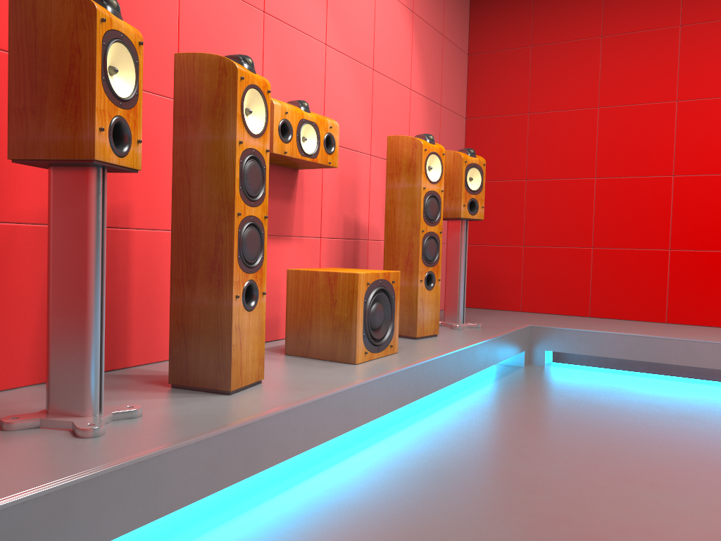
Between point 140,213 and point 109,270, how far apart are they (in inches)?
9.5

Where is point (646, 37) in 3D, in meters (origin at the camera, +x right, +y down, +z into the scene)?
(1.96, -1.60, 4.28)

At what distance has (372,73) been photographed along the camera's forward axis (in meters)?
3.65

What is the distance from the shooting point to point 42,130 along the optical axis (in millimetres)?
1454

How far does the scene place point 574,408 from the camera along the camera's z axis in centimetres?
287

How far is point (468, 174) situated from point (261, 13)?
4.84 feet

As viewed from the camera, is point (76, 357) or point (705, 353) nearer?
point (76, 357)

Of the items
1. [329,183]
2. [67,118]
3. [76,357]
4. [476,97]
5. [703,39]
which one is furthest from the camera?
[476,97]

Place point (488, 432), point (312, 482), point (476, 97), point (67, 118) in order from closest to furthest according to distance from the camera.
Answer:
point (67, 118)
point (312, 482)
point (488, 432)
point (476, 97)

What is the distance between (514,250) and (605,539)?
11.1 ft

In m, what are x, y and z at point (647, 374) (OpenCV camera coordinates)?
(1.71, 0.62, 3.73)

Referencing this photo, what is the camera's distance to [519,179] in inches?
187

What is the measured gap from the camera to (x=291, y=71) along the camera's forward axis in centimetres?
299

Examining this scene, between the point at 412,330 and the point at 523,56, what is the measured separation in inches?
104

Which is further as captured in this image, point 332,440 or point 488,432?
point 488,432

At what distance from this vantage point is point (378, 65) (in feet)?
12.2

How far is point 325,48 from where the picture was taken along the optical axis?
127 inches

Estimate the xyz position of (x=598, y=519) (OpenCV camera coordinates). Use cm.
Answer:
(64, 67, 167)

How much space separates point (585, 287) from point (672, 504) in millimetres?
2878

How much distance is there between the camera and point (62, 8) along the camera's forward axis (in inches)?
56.5

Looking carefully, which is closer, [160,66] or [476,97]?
[160,66]

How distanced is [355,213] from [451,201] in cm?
57

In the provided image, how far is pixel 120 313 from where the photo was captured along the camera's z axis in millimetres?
2211
